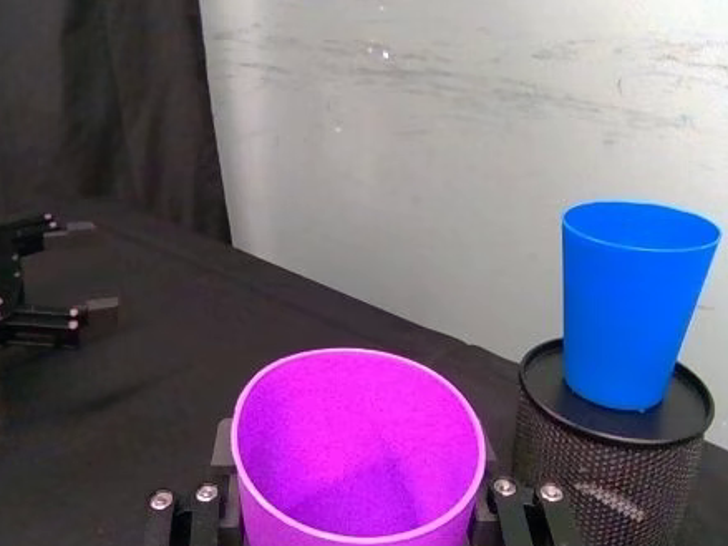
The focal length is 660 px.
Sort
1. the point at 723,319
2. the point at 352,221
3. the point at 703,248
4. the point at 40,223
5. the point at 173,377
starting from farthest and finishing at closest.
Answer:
the point at 352,221 > the point at 723,319 > the point at 173,377 > the point at 40,223 > the point at 703,248

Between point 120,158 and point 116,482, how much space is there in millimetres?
656

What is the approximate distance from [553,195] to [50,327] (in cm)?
57.5

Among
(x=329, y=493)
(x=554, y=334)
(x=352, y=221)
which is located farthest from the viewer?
(x=352, y=221)

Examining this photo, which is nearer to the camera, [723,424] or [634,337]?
[634,337]

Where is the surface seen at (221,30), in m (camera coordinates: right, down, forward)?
(-0.232, -0.394, 1.022)

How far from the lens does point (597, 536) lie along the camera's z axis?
1.018ft

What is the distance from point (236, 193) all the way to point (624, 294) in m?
0.932

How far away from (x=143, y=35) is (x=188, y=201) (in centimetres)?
26.3

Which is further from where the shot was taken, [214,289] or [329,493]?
[214,289]

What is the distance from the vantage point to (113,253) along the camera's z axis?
69.1 centimetres

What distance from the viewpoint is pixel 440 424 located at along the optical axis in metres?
0.161

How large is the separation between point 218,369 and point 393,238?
0.486 metres

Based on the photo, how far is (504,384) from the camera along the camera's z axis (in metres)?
0.485

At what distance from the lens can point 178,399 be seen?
0.459 metres

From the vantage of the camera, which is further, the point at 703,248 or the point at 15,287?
the point at 15,287

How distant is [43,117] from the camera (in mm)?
822

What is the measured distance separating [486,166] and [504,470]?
1.546 feet

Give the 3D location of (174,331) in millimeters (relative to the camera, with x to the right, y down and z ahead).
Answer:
(-159, 49, 542)

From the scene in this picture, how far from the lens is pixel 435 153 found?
844mm

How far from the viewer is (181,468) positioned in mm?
396

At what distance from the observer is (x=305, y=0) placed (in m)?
0.894

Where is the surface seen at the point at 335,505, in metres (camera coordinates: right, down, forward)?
(-0.008, 0.061, 0.176)
